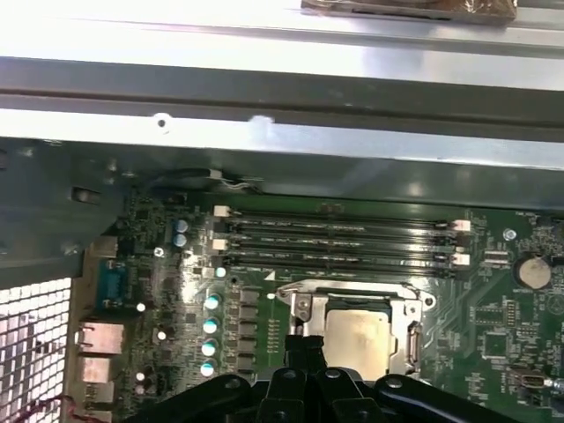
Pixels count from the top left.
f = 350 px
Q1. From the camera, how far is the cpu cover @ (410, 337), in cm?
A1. 21.8 centimetres.

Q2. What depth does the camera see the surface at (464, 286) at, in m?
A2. 0.226 metres.

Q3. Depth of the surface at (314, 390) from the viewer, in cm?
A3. 11.3 centimetres.

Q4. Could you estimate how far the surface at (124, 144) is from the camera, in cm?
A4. 8.2 centimetres.

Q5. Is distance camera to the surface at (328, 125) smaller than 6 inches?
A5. Yes.

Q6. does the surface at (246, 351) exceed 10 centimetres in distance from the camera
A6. Yes.

